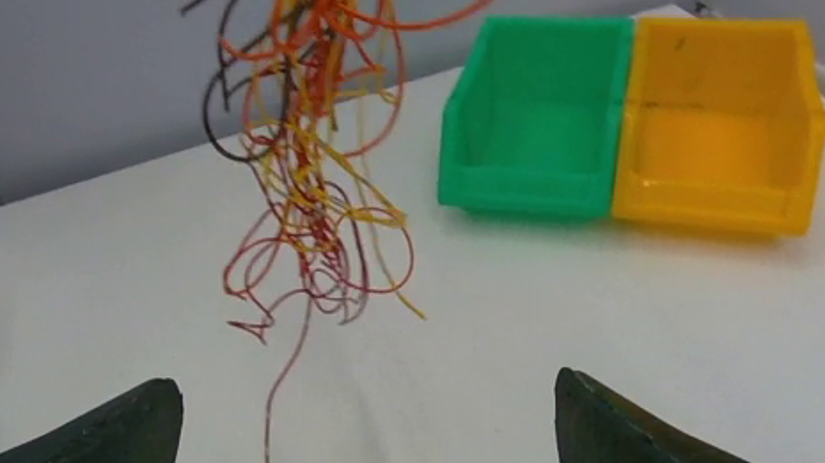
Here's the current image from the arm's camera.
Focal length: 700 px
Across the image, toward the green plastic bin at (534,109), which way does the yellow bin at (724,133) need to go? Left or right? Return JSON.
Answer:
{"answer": "left"}
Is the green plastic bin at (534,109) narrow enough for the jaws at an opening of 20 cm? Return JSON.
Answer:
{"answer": true}
